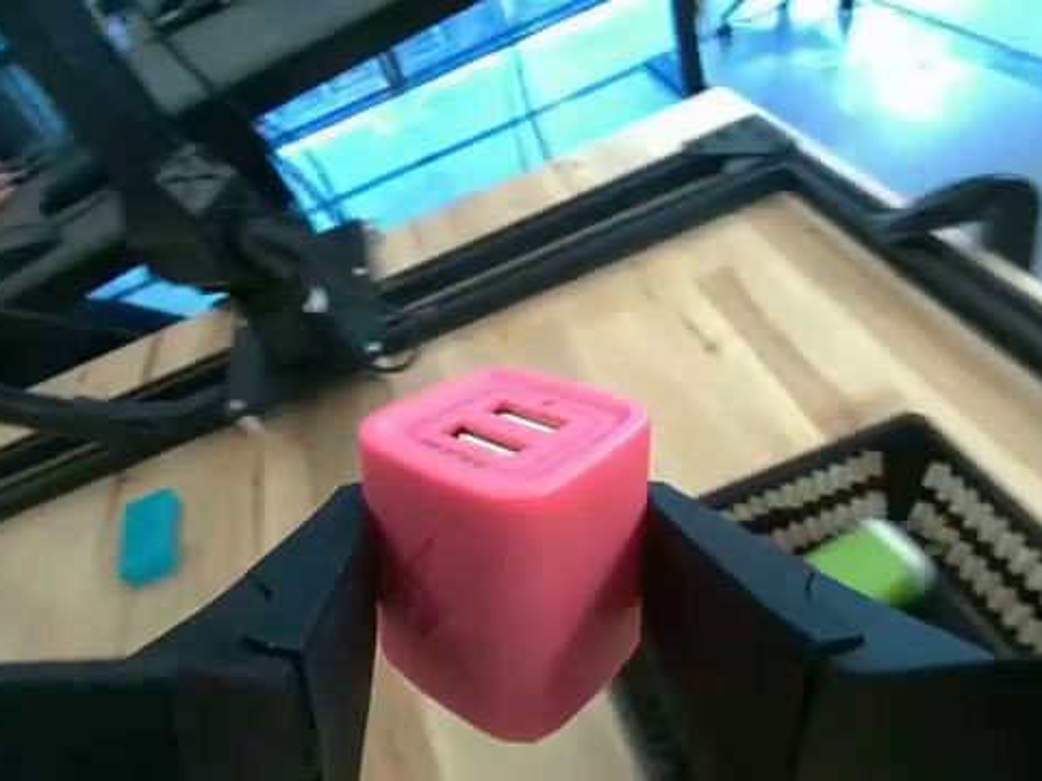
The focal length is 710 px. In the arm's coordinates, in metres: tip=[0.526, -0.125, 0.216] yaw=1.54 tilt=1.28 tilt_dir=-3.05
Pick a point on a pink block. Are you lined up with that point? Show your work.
Pink block: at (506, 536)
Spot straight below the gripper: (522, 514)
Error right in the image ≈ 0.003 m
Error up in the image ≈ -0.020 m
Image right, in the arm's axes = (cos(yaw), sin(yaw)) = (cos(1.54), sin(1.54)) = (0.031, 1.000)
Image up, in the arm's axes = (-sin(yaw), cos(yaw)) = (-1.000, 0.031)
Move = error right × image right + error up × image up = 0.003 × (0.031, 1.000) + (-0.020) × (-1.000, 0.031) = (0.020, 0.002) m
Target = tip + move = (0.526, -0.125) + (0.020, 0.002) = (0.546, -0.123) m
Length of the move = √(0.020² + 0.002²) = 0.02010 m
Lined up (within 0.02 m)? 0.02010 ≥ 0.02, so no
